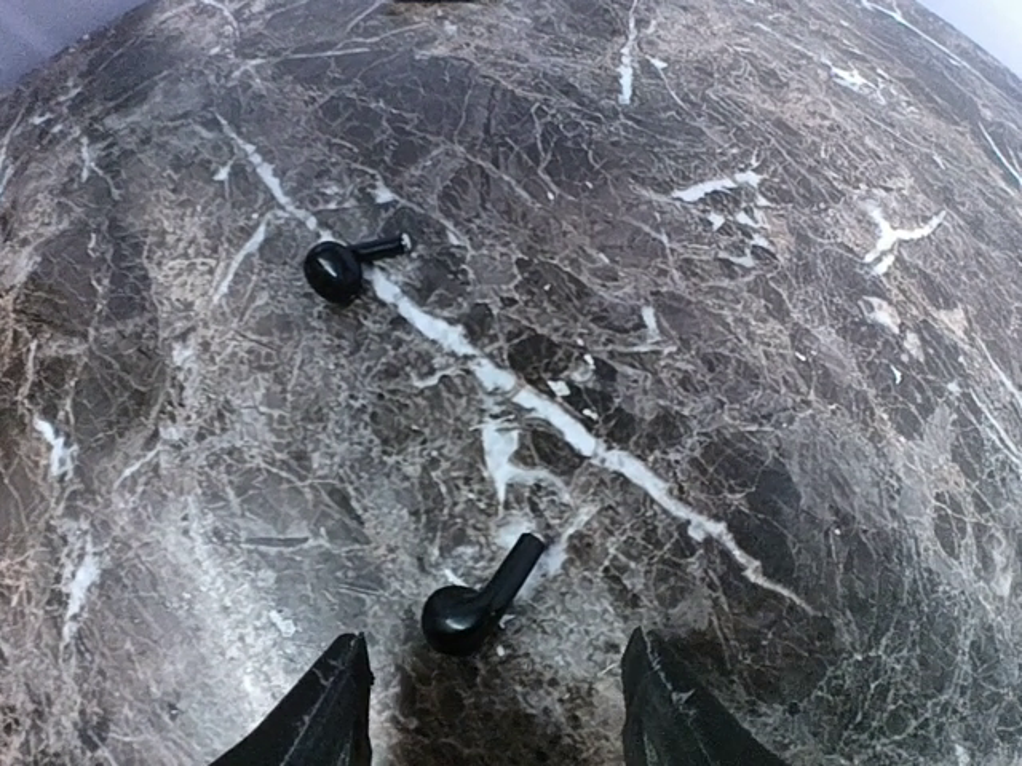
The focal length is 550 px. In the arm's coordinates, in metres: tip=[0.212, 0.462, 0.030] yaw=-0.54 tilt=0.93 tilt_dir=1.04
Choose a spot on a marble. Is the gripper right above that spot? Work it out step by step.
Marble: pixel (693, 334)
Spot straight below the gripper: (499, 660)
Error right in the picture ≈ 0.054 m
Error up in the picture ≈ 0.081 m
Picture right, in the arm's axes = (cos(yaw), sin(yaw)) = (cos(-0.54), sin(-0.54)) = (0.858, -0.514)
Picture up, in the arm's axes = (-sin(yaw), cos(yaw)) = (0.514, 0.858)
Move = error right * picture right + error up * picture up = 0.054 * (0.858, -0.514) + 0.081 * (0.514, 0.858) = (0.088, 0.042) m
Target = tip + move = (0.212, 0.462) + (0.088, 0.042) = (0.300, 0.504) m
Distance to move = sqrt(0.088^2 + 0.042^2) = 0.098 m
Lined up (within 0.02 m)? 0.098 >= 0.02, so no
